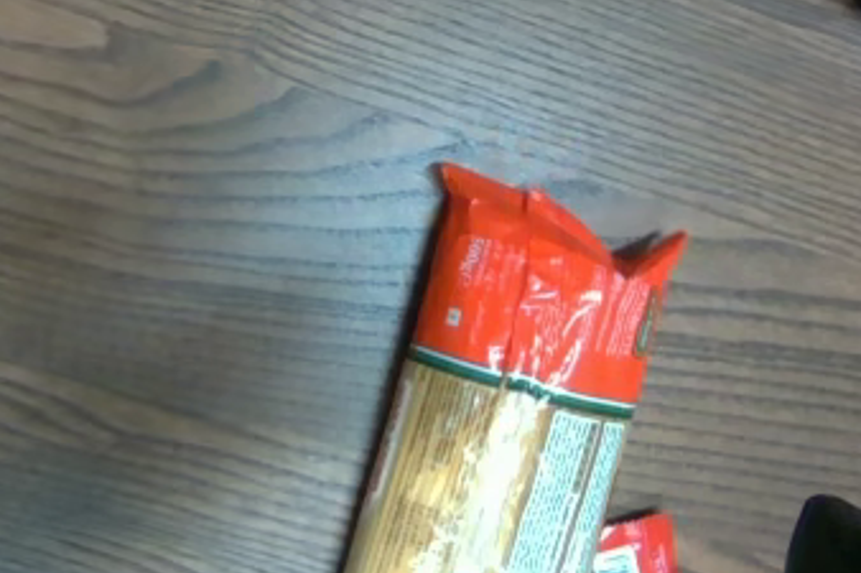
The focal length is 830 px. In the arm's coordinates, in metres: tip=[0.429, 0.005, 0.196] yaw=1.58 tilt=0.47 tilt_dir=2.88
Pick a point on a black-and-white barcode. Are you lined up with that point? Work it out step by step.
Black-and-white barcode: pixel (617, 564)
Going straight down, the gripper lands at: (257, 345)
Offset right in the image ≈ 0.136 m
Offset up in the image ≈ -0.083 m
Image right, in the arm's axes = (cos(yaw), sin(yaw)) = (cos(1.58), sin(1.58)) = (-0.009, 1.000)
Image up, in the arm's axes = (-sin(yaw), cos(yaw)) = (-1.000, -0.009)
Move = offset right * image right + offset up * image up = 0.136 * (-0.009, 1.000) + (-0.083) * (-1.000, -0.009) = (0.082, 0.137) m
Target = tip + move = (0.429, 0.005) + (0.082, 0.137) = (0.511, 0.142) m
Distance to move = sqrt(0.082^2 + 0.137^2) = 0.160 m
Lined up (within 0.02 m)? 0.160 >= 0.02, so no
